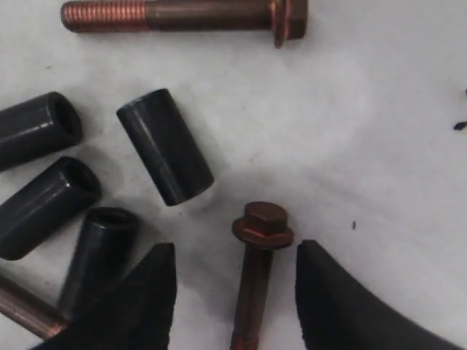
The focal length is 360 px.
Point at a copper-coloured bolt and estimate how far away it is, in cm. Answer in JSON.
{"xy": [257, 277], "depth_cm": 12.6}
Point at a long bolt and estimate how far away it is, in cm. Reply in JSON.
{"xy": [183, 14], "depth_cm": 11.2}
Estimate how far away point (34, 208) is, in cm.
11.4
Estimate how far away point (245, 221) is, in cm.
12.2
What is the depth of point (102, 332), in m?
0.070
